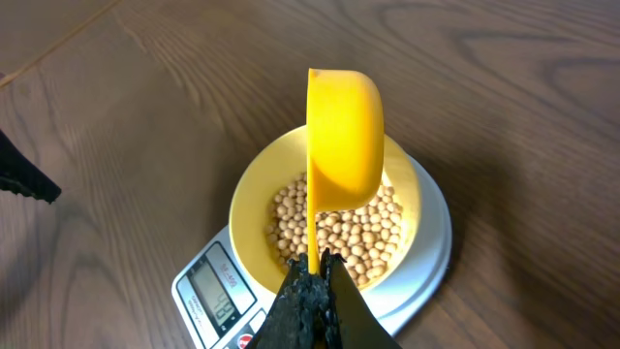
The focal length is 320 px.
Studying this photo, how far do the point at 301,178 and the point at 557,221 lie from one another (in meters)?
0.182

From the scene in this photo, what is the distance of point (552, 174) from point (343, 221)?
6.41 inches

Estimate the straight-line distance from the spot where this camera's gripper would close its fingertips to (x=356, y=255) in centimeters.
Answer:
11.2

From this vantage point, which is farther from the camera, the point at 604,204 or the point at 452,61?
the point at 452,61

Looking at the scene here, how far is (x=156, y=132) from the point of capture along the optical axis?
41.5cm

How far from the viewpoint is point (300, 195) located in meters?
0.235

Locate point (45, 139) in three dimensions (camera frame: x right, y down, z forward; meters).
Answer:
(-0.422, -0.054, 0.501)

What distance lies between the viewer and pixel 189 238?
1.019 ft

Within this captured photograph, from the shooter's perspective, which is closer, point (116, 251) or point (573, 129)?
point (573, 129)

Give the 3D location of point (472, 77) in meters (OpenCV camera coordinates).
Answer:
(0.158, -0.092, 0.299)

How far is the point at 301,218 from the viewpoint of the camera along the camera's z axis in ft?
0.741

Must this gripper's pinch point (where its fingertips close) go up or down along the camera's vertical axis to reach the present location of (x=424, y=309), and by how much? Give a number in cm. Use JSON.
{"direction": "down", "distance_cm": 5.9}

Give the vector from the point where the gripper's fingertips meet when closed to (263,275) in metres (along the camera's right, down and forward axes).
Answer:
(-0.025, 0.026, 0.092)

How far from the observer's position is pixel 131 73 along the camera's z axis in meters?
0.519

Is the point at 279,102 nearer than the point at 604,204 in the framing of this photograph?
No

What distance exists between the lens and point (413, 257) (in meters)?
0.198

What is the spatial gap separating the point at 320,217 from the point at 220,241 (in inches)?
3.97

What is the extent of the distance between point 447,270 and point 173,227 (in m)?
0.259

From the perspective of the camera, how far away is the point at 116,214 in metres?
0.361

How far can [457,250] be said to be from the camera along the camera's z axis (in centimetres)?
22.7

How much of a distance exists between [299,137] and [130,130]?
32.5cm

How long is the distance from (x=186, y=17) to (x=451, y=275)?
577 millimetres

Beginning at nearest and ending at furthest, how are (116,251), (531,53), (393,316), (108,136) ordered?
1. (393,316)
2. (531,53)
3. (116,251)
4. (108,136)

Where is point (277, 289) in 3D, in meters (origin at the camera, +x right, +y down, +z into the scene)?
(-0.017, 0.066, 0.178)

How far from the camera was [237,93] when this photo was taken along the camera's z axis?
0.400m

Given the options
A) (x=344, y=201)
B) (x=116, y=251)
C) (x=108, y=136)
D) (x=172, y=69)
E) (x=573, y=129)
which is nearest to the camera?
(x=344, y=201)

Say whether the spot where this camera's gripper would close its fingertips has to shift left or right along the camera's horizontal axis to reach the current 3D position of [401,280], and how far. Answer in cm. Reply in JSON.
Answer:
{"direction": "right", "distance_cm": 5.9}
